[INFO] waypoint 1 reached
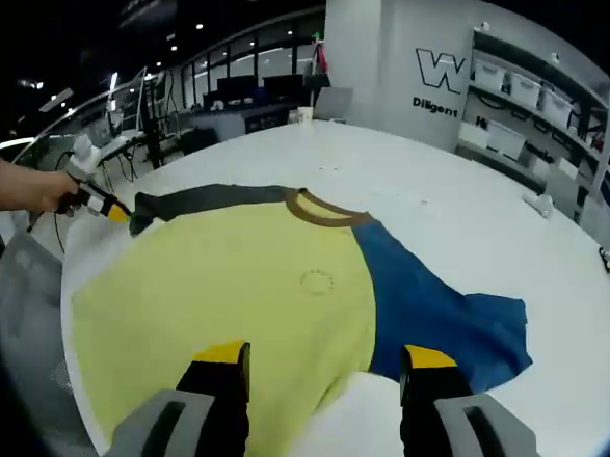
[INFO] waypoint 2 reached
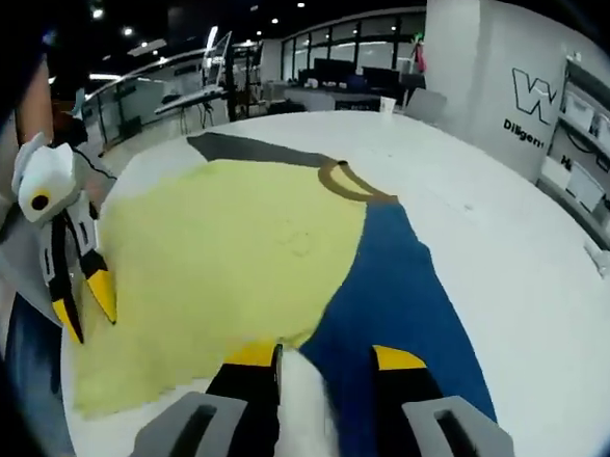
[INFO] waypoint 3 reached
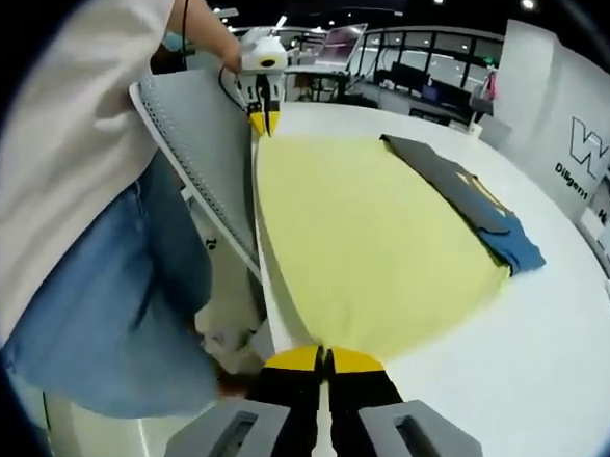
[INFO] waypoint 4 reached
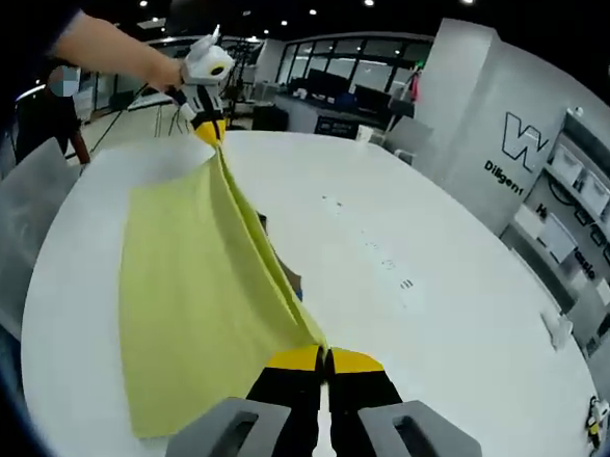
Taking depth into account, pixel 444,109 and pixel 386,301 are 95.8 inches apart.
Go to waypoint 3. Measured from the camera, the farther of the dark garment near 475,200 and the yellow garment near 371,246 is the dark garment.
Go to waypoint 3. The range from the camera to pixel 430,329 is 5.3 inches.
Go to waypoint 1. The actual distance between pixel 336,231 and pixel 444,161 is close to 22.9 inches.
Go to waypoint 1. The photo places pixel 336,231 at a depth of 11.3 inches.
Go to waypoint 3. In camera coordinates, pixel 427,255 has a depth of 7.5 inches.
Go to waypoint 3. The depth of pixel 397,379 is 4.2 inches.
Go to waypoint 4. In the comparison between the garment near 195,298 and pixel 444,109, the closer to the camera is the garment near 195,298.
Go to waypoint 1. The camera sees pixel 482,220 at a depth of 12.8 inches.
